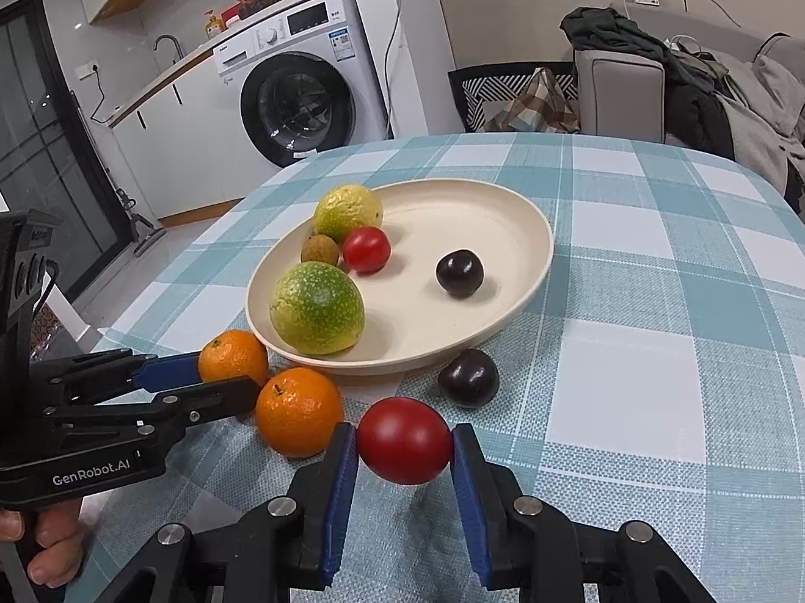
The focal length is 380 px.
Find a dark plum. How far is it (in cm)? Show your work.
Position in the image: (460, 273)
Endpoints: (445, 256), (476, 290)
Apparent span = sqrt((476 - 445)**2 + (290 - 256)**2) = 46 px
Actual span ~ 2.5 cm
Distance = focal length * actual span / apparent span = 380 * 2.5 / 46 = 20.7 cm
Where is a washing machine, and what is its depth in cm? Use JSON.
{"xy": [297, 107], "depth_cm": 127.3}
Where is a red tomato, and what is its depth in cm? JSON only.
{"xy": [404, 440], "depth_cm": 11.1}
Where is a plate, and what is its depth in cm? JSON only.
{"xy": [477, 216], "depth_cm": 26.4}
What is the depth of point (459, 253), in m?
0.204
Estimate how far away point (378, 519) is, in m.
0.141
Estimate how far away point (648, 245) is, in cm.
21.6
